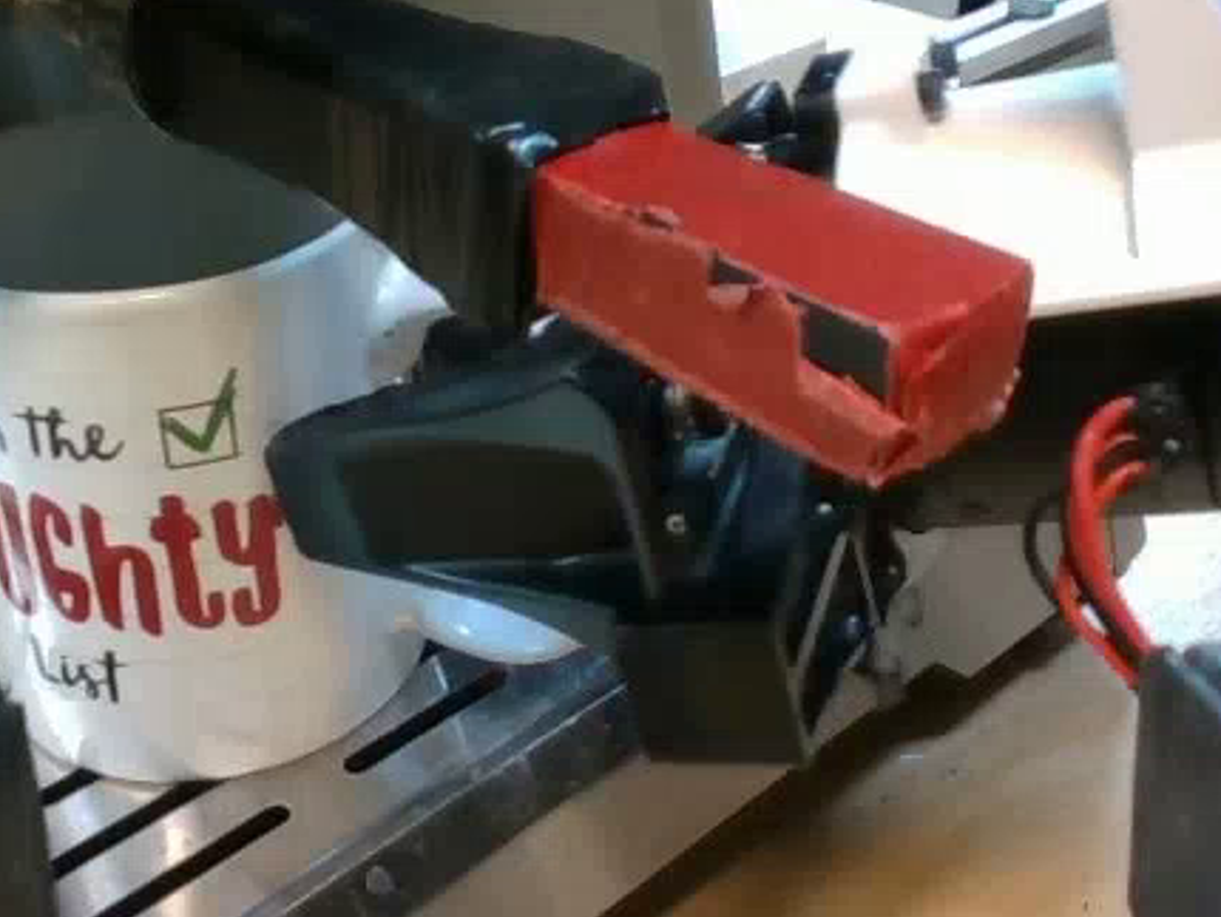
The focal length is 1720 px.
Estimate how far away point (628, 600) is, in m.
0.225
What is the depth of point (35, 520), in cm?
28.5
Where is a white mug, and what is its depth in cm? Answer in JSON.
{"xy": [120, 302], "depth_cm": 26.1}
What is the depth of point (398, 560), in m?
0.253
